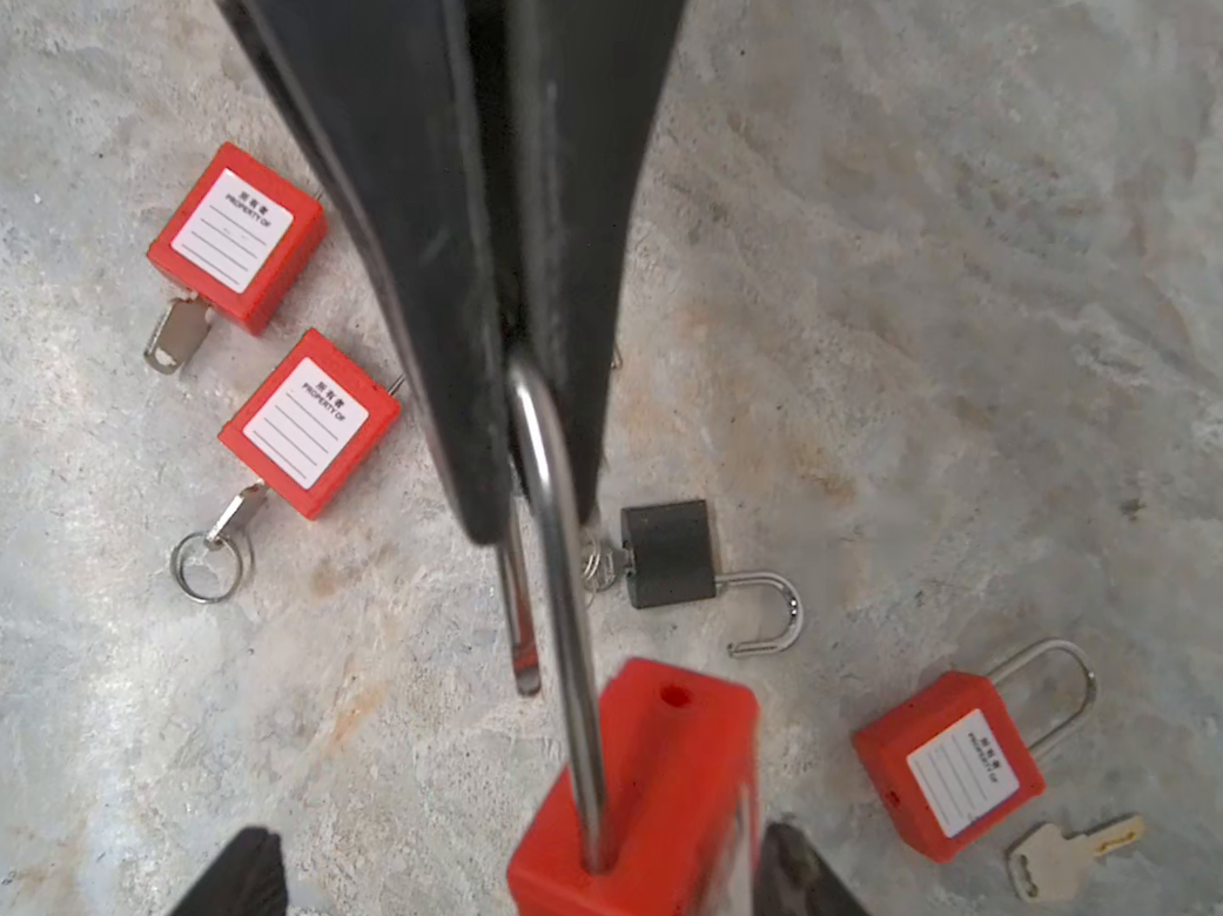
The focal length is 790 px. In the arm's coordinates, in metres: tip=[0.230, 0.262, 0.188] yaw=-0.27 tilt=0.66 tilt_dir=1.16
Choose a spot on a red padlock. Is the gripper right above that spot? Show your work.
Red padlock: pixel (315, 416)
Going straight down, the gripper lands at: (489, 876)
Gap right in the image ≈ -0.040 m
Gap up in the image ≈ 0.080 m
Image right, in the arm's axes = (cos(yaw), sin(yaw)) = (cos(-0.27), sin(-0.27)) = (0.964, -0.267)
Image up, in the arm's axes = (-sin(yaw), cos(yaw)) = (0.267, 0.964)
Move = gap right · image right + gap up · image up = -0.040 · (0.964, -0.267) + 0.080 · (0.267, 0.964) = (-0.017, 0.088) m
Goal = tip + move = (0.230, 0.262) + (-0.017, 0.088) = (0.213, 0.350) m
Length of the move = √((-0.017)² + 0.088²) = 0.090 m
Lined up (within 0.02 m)? 0.090 ≥ 0.02, so no
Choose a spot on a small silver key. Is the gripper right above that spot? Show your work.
Small silver key: pixel (1050, 856)
Going straight down, the gripper lands at: (489, 876)
Gap right in the image ≈ 0.217 m
Gap up in the image ≈ -0.057 m, ignoring height (the point only appears above the landing spot because of the viewpoint)
Image right, in the arm's axes = (cos(yaw), sin(yaw)) = (cos(-0.27), sin(-0.27)) = (0.964, -0.267)
Image up, in the arm's axes = (-sin(yaw), cos(yaw)) = (0.267, 0.964)
Move = gap right · image right + gap up · image up = 0.217 · (0.964, -0.267) + (-0.057) · (0.267, 0.964) = (0.194, -0.113) m
Goal = tip + move = (0.230, 0.262) + (0.194, -0.113) = (0.424, 0.149) m
Length of the move = √(0.194² + (-0.113)²) = 0.225 m
Lined up (within 0.02 m)? 0.225 ≥ 0.02, so no
